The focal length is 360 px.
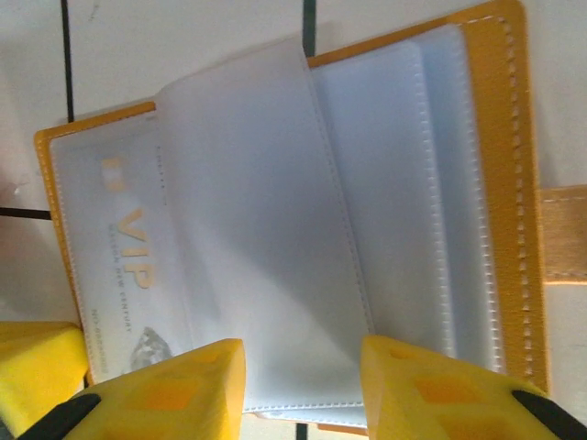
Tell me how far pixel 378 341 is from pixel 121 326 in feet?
0.305

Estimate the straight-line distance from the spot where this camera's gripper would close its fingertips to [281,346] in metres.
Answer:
0.010

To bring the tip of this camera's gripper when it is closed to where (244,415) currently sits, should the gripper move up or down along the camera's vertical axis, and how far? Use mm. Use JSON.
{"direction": "down", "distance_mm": 29}

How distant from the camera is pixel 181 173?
0.107m

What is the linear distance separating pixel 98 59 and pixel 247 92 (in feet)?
0.236

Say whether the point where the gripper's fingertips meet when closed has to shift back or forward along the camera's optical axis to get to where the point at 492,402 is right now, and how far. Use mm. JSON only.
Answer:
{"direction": "back", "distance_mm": 33}

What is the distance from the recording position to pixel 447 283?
0.082 metres

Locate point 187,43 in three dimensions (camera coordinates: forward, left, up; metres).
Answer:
(0.114, 0.034, 0.057)

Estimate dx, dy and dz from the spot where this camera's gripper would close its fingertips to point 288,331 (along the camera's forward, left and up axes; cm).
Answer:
(0.6, 0.3, 0.5)

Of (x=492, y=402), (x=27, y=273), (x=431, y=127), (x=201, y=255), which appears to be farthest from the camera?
(x=27, y=273)

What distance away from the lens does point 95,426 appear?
5.7 centimetres

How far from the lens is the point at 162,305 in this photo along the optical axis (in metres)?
0.120

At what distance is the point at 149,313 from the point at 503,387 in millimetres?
104

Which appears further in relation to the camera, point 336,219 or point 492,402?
point 336,219

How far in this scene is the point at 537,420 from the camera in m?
0.055

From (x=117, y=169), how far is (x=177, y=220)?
1.26 inches

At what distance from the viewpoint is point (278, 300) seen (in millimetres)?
99

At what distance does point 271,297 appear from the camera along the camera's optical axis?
0.100 metres

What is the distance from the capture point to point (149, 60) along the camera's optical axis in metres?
0.121

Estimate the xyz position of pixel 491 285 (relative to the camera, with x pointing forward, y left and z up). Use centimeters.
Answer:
(7.9, -4.4, -1.4)

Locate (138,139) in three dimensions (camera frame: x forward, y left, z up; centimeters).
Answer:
(11.8, 5.1, 2.8)

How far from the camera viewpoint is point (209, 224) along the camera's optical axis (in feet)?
0.342

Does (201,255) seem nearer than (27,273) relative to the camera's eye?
Yes

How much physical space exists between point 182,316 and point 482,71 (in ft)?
0.349

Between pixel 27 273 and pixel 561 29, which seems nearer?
pixel 561 29

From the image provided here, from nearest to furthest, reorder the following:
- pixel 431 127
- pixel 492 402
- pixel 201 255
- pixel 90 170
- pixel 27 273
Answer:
1. pixel 492 402
2. pixel 431 127
3. pixel 201 255
4. pixel 90 170
5. pixel 27 273

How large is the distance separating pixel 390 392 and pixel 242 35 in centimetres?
10.1
